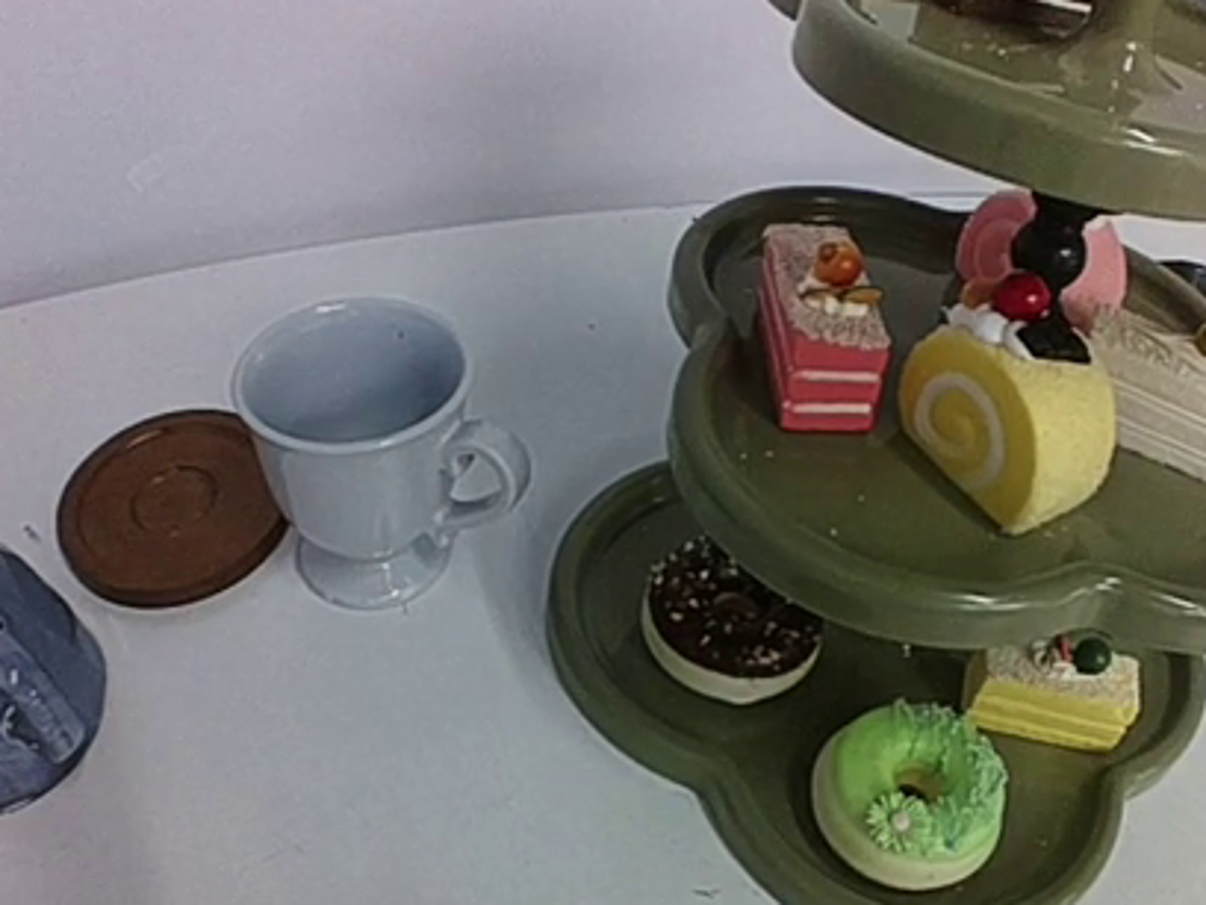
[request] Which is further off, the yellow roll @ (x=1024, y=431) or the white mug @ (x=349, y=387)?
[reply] the white mug
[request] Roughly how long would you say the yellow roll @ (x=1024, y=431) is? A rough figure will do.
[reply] 6 cm
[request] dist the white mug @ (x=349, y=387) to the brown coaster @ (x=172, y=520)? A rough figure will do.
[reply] 11 cm
